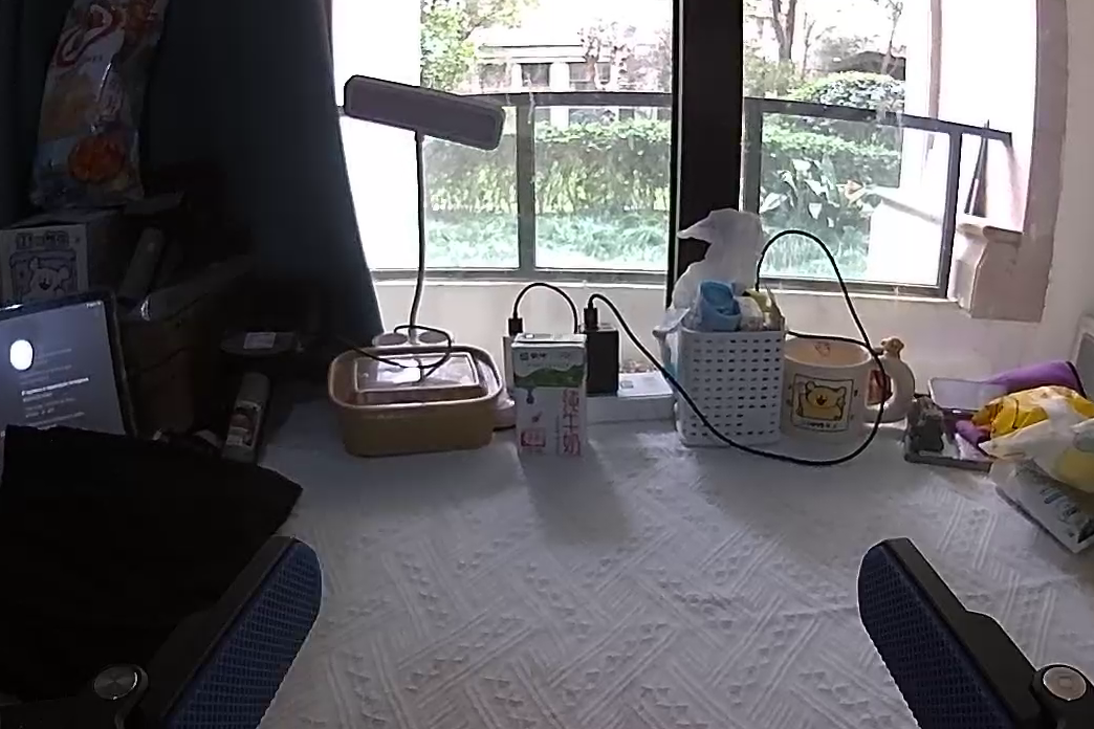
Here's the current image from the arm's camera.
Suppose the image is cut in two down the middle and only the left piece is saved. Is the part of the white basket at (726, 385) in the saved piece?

No.

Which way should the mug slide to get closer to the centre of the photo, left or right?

Left.

